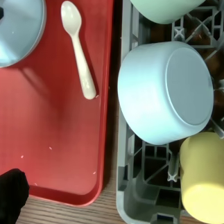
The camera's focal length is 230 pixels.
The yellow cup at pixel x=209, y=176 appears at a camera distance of 23 centimeters.
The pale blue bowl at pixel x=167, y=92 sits 12 centimeters from the gripper's fingertips.
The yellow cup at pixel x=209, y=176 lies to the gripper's right.
